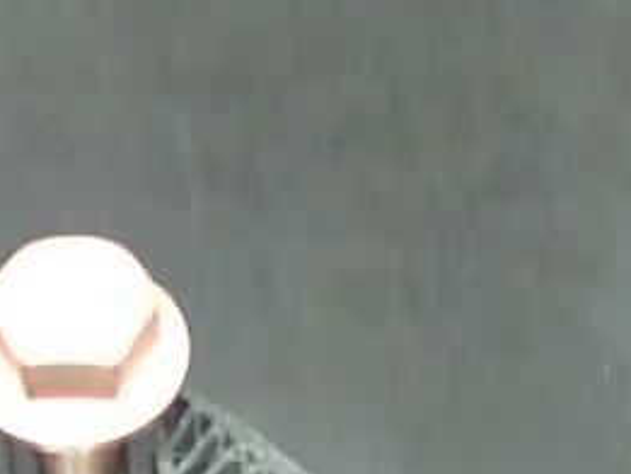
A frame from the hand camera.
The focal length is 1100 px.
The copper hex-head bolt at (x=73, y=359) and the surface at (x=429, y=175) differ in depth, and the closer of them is the copper hex-head bolt at (x=73, y=359).
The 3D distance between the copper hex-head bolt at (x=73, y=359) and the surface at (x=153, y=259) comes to 147 mm.
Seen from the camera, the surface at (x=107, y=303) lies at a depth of 103 mm.
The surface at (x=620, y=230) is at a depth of 266 mm.
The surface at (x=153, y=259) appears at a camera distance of 247 mm.
